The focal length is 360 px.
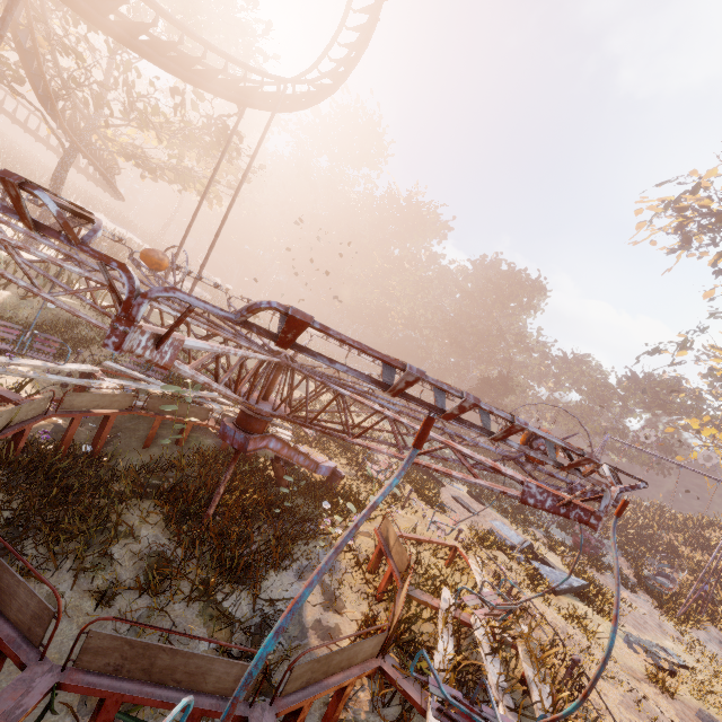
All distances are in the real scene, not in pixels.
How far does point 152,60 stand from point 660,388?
57.6 metres

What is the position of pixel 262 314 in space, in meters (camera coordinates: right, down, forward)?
(-14.73, -6.99, 53.88)

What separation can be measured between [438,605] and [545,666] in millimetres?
1771

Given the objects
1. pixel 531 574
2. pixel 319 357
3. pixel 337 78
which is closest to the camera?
pixel 319 357

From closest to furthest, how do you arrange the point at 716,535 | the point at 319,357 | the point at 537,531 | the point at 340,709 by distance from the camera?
1. the point at 319,357
2. the point at 340,709
3. the point at 537,531
4. the point at 716,535

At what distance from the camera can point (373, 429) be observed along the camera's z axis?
6.34 meters

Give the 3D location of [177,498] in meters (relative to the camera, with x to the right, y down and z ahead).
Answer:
(-3.32, 2.48, 6.53)

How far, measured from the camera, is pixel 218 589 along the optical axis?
5.06 meters

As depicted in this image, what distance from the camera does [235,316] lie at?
1.30 meters

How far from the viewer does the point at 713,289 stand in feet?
83.0

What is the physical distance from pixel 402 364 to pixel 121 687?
376 centimetres

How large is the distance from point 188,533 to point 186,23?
24.4 m

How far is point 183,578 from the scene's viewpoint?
5332 millimetres

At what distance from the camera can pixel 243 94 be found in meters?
14.3

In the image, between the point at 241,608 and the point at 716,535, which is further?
the point at 716,535

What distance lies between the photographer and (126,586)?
16.6ft

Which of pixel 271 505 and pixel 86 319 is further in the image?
pixel 271 505

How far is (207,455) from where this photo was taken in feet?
28.3

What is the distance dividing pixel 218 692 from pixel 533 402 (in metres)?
66.4

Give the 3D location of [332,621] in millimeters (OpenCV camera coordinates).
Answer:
(-460, 4156, 5770)

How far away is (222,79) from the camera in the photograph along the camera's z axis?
13570 mm

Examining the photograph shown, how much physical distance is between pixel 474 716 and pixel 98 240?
37.8m
